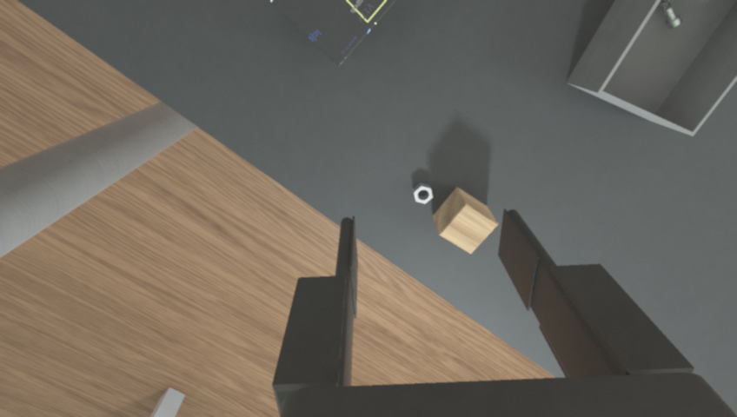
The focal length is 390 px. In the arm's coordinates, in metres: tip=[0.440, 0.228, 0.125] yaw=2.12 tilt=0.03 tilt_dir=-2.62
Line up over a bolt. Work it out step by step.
Bolt: at (670, 14)
Spot straight below the gripper: (396, 124)
Error right in the image ≈ 0.207 m
Error up in the image ≈ 0.075 m
Image right, in the arm's axes = (cos(yaw), sin(yaw)) = (cos(2.12), sin(2.12)) = (-0.522, 0.853)
Image up, in the arm's axes = (-sin(yaw), cos(yaw)) = (-0.853, -0.522)
Move = error right × image right + error up × image up = 0.207 × (-0.522, 0.853) + 0.075 × (-0.853, -0.522) = (-0.172, 0.137) m
Goal = tip + move = (0.440, 0.228) + (-0.172, 0.137) = (0.268, 0.365) m
Length of the move = √((-0.172)² + 0.137²) = 0.220 m
Lined up to begin with (within 0.02 m)? 0.220 ≥ 0.02, so no
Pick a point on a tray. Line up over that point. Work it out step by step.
Tray: at (662, 60)
Spot straight below the gripper: (396, 124)
Error right in the image ≈ 0.216 m
Error up in the image ≈ 0.041 m
Image right, in the arm's axes = (cos(yaw), sin(yaw)) = (cos(2.12), sin(2.12)) = (-0.522, 0.853)
Image up, in the arm's axes = (-sin(yaw), cos(yaw)) = (-0.853, -0.522)
Move = error right × image right + error up × image up = 0.216 × (-0.522, 0.853) + 0.041 × (-0.853, -0.522) = (-0.148, 0.163) m
Goal = tip + move = (0.440, 0.228) + (-0.148, 0.163) = (0.292, 0.391) m
Length of the move = √((-0.148)² + 0.163²) = 0.220 m
Lined up to begin with (within 0.02 m)? 0.220 ≥ 0.02, so no
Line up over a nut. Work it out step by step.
Nut: at (422, 198)
Spot straight below the gripper: (396, 124)
Error right in the image ≈ 0.023 m
Error up in the image ≈ -0.070 m
Image right, in the arm's axes = (cos(yaw), sin(yaw)) = (cos(2.12), sin(2.12)) = (-0.522, 0.853)
Image up, in the arm's axes = (-sin(yaw), cos(yaw)) = (-0.853, -0.522)
Move = error right × image right + error up × image up = 0.023 × (-0.522, 0.853) + (-0.070) × (-0.853, -0.522) = (0.048, 0.056) m
Goal = tip + move = (0.440, 0.228) + (0.048, 0.056) = (0.488, 0.284) m
Length of the move = √(0.048² + 0.056²) = 0.074 m
Lined up to begin with (within 0.02 m)? 0.074 ≥ 0.02, so no
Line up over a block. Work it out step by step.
Block: at (464, 221)
Spot straight below the gripper: (396, 124)
Error right in the image ≈ 0.055 m
Error up in the image ≈ -0.078 m
Image right, in the arm's axes = (cos(yaw), sin(yaw)) = (cos(2.12), sin(2.12)) = (-0.522, 0.853)
Image up, in the arm's axes = (-sin(yaw), cos(yaw)) = (-0.853, -0.522)
Move = error right × image right + error up × image up = 0.055 × (-0.522, 0.853) + (-0.078) × (-0.853, -0.522) = (0.038, 0.088) m
Goal = tip + move = (0.440, 0.228) + (0.038, 0.088) = (0.478, 0.316) m
Length of the move = √(0.038² + 0.088²) = 0.096 m
Lined up to begin with (within 0.02 m)? 0.096 ≥ 0.02, so no
